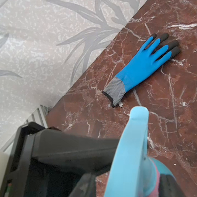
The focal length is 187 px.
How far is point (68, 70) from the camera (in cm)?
72.7
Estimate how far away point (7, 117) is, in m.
0.69
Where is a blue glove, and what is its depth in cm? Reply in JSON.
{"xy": [142, 63], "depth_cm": 52.2}
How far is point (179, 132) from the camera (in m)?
0.40
